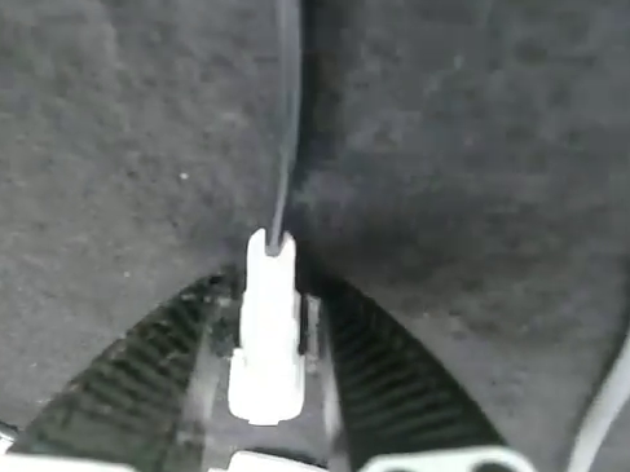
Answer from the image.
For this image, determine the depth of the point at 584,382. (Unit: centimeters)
13.2 cm
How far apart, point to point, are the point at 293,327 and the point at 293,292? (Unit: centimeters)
0.8 cm
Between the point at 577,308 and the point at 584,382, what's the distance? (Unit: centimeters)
2.9 cm
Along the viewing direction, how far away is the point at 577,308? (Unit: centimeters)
11.2 cm
